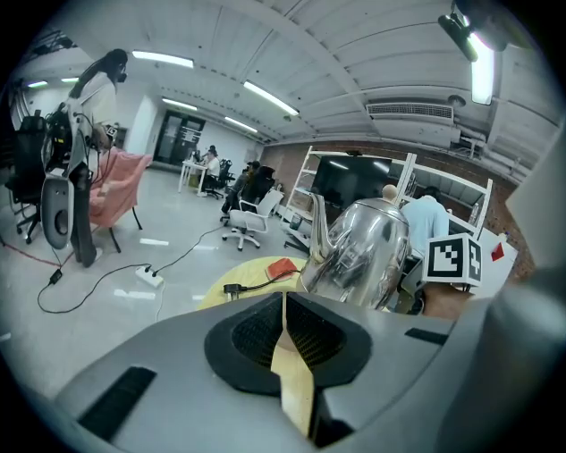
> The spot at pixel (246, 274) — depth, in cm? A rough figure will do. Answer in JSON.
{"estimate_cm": 33}
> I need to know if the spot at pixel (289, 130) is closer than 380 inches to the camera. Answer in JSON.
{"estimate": true}
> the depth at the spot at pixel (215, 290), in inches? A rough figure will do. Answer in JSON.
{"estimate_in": 10}
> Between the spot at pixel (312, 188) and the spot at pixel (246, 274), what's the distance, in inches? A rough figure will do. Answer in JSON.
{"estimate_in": 86}
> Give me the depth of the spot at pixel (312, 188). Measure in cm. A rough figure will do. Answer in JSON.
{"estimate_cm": 228}
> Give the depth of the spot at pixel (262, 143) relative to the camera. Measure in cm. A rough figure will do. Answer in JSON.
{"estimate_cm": 498}
